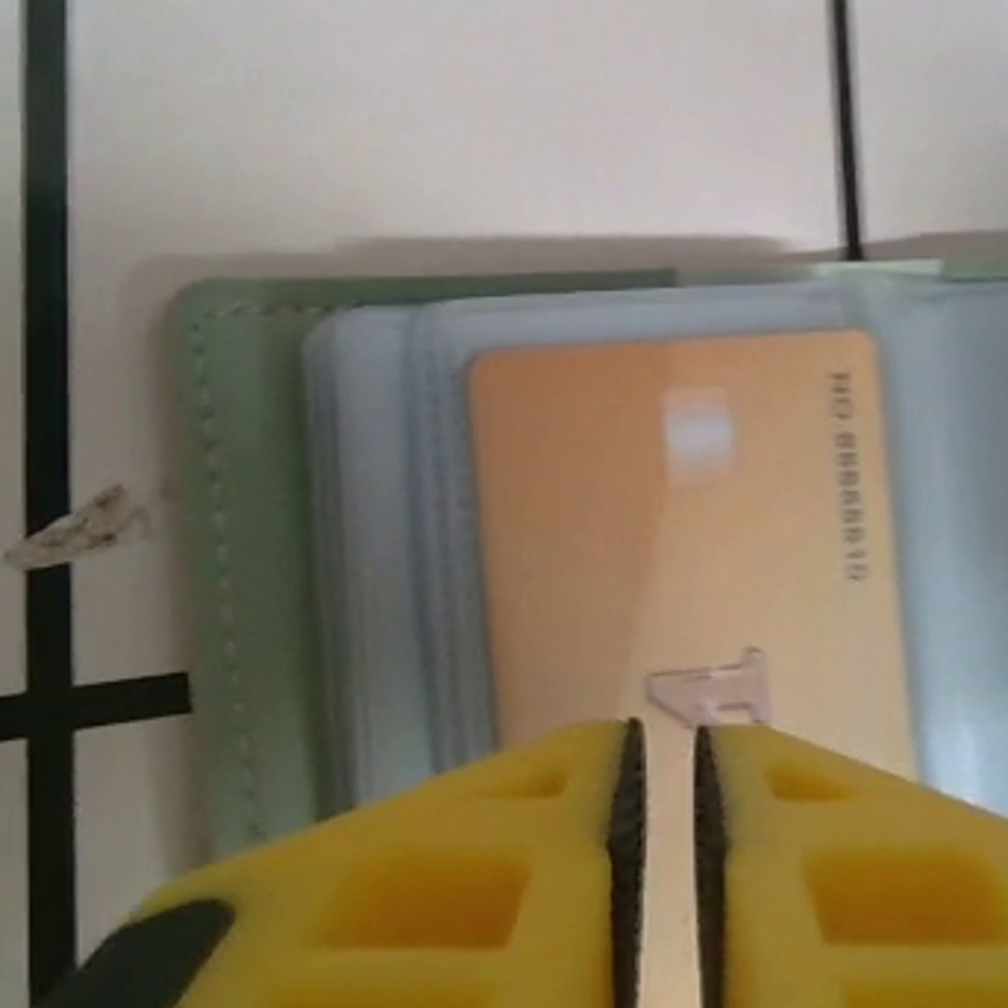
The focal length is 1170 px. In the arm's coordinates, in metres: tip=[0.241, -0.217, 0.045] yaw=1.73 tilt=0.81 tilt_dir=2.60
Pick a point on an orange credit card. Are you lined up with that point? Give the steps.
Orange credit card: at (671, 524)
Where the gripper would land if lowered straight down: (516, 722)
Error right in the image ≈ 0.018 m
Error up in the image ≈ 0.019 m
Image right, in the arm's axes = (cos(yaw), sin(yaw)) = (cos(1.73), sin(1.73)) = (-0.159, 0.987)
Image up, in the arm's axes = (-sin(yaw), cos(yaw)) = (-0.987, -0.159)
Move = error right × image right + error up × image up = 0.018 × (-0.159, 0.987) + 0.019 × (-0.987, -0.159) = (-0.022, 0.015) m
Goal = tip + move = (0.241, -0.217) + (-0.022, 0.015) = (0.219, -0.202) m
Distance to move = √((-0.022)² + 0.015²) = 0.027 m
Lined up (within 0.02 m)? 0.027 ≥ 0.02, so no
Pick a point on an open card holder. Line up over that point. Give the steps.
Open card holder: at (224, 524)
Where the gripper would land if lowered straight down: (516, 722)
Error right in the image ≈ -0.026 m
Error up in the image ≈ 0.019 m
Image right, in the arm's axes = (cos(yaw), sin(yaw)) = (cos(1.73), sin(1.73)) = (-0.159, 0.987)
Image up, in the arm's axes = (-sin(yaw), cos(yaw)) = (-0.987, -0.159)
Move = error right × image right + error up × image up = -0.026 × (-0.159, 0.987) + 0.019 × (-0.987, -0.159) = (-0.015, -0.029) m
Goal = tip + move = (0.241, -0.217) + (-0.015, -0.029) = (0.226, -0.246) m
Distance to move = √((-0.015)² + (-0.029)²) = 0.033 m
Already lined up (within 0.02 m)? 0.033 ≥ 0.02, so no
